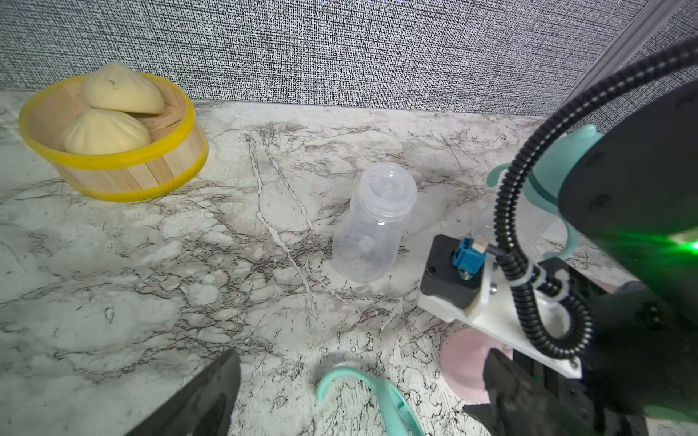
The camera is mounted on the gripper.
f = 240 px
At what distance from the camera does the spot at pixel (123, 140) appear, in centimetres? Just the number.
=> 26.8
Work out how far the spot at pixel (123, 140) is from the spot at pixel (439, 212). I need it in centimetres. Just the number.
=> 40.9
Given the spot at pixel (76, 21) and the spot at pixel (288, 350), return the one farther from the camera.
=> spot at pixel (76, 21)
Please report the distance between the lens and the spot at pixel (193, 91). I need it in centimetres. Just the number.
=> 43.0
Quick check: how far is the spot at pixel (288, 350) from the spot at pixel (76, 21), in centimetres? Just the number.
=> 52.2
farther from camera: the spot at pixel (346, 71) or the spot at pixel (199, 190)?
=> spot at pixel (346, 71)
